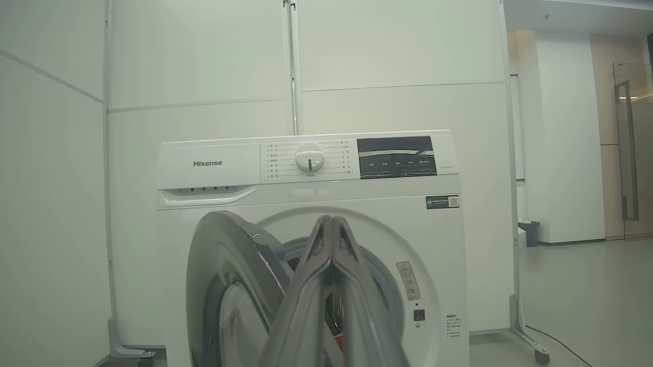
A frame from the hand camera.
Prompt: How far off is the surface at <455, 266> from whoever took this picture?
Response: 46 cm

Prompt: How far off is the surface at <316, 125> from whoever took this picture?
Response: 111 cm

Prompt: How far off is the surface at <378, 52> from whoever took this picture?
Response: 111 cm

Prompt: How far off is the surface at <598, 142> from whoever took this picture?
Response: 301 cm

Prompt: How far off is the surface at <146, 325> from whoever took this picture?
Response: 106 cm

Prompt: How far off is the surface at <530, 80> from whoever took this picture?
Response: 312 cm

